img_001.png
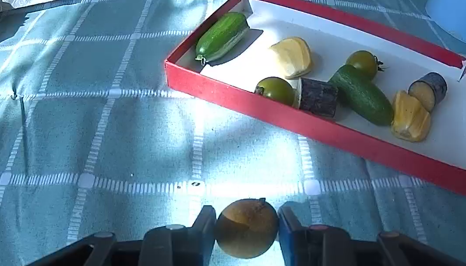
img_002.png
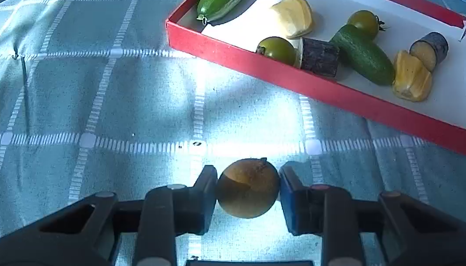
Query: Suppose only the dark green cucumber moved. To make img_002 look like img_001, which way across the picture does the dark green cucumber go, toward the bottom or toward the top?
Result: Toward the bottom
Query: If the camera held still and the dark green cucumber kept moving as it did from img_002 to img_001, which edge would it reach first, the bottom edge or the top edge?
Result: The bottom edge
